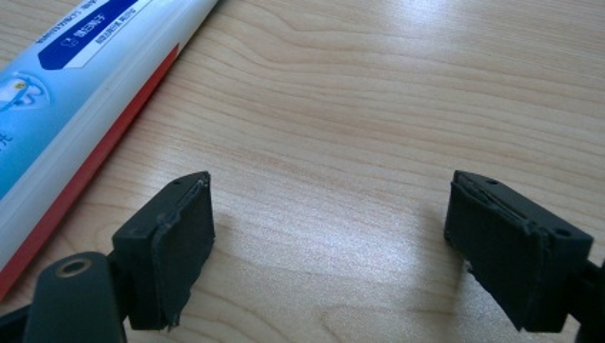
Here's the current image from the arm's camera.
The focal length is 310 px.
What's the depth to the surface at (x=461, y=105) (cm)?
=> About 13.1 centimetres from the camera.
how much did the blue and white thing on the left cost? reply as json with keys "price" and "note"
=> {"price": null, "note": "can't tell the price from the photo"}
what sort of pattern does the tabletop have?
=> it has wavy, light brown wood grain lines running across it.
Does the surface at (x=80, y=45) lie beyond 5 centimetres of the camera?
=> Yes
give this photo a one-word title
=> toothpaste
